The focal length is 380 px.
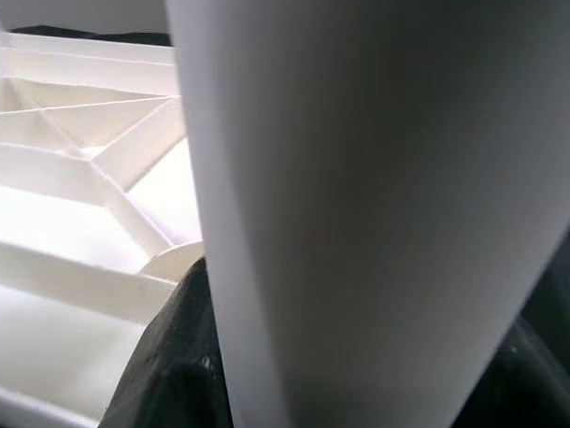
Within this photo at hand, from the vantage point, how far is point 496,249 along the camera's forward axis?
0.054 m

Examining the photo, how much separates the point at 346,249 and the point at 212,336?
0.090ft

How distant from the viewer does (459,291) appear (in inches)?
2.19

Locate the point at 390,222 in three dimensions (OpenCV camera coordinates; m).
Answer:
(0.013, 0.001, 0.048)

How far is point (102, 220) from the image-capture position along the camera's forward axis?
21.0 centimetres

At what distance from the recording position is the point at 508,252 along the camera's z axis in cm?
5.7

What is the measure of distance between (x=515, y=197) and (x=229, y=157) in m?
0.039

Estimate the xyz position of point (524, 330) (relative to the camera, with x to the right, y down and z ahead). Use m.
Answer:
(0.040, 0.020, 0.064)

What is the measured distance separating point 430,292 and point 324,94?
0.032 metres

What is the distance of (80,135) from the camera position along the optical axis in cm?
28.0

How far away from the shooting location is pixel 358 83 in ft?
0.133

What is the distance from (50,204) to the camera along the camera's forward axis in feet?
0.723

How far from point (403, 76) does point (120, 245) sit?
177 mm

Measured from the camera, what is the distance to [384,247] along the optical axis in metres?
0.050

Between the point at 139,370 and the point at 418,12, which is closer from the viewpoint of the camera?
the point at 418,12

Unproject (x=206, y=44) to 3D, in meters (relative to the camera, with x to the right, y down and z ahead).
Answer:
(-0.009, -0.020, 0.043)

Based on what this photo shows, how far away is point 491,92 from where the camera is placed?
0.043m

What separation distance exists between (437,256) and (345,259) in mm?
13
